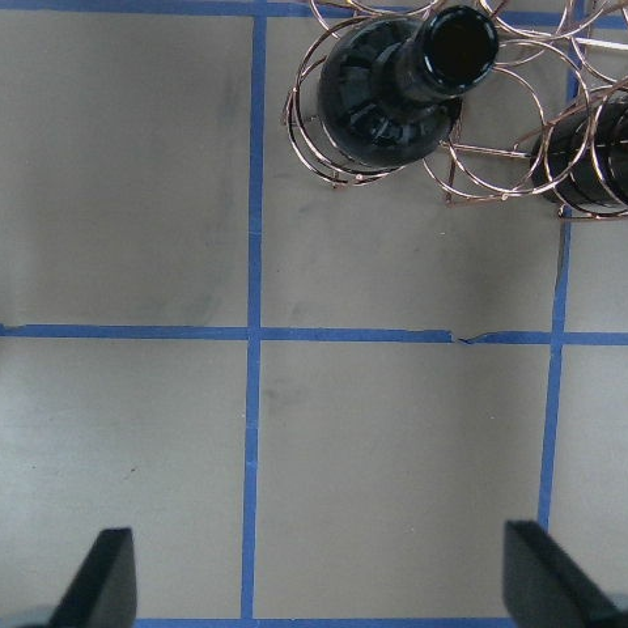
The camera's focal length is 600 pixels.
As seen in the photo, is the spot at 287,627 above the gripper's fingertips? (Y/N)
N.
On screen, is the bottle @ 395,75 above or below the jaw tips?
Above.
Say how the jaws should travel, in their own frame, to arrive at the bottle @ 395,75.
Right by 38 millimeters, then up by 145 millimeters, then forward by 93 millimeters.
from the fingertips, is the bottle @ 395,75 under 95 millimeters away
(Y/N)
N.
